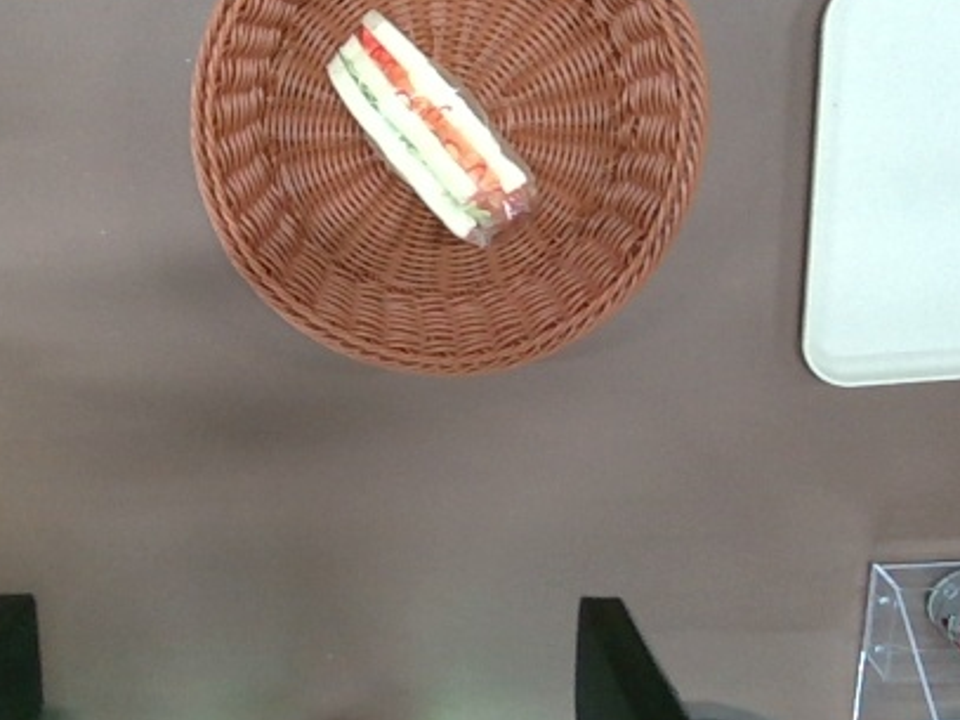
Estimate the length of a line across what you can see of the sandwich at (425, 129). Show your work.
Real size ≈ 5.2 cm
Opposite edges: (387, 163), (461, 98)
Size in the image = √((461 − 387)² + (163 − 98)²) = 98 px
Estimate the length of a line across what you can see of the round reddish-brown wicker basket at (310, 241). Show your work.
Real size ≈ 29.0 cm
Opposite edges: (192, 113), (706, 113)
Size in the image = 706 − 192 = 514 px
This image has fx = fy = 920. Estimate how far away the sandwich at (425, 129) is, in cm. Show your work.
Depth = focal length × real size / size in the image = 920 × 5.2 / 98 = 48.8 cm
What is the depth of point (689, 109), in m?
0.510
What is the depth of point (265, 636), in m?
0.690
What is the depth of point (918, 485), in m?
0.638
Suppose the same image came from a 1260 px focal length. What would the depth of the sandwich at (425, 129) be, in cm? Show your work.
Depth = focal length × real size / size in the image = 1260 × 5.2 / 98 = 66.9 cm
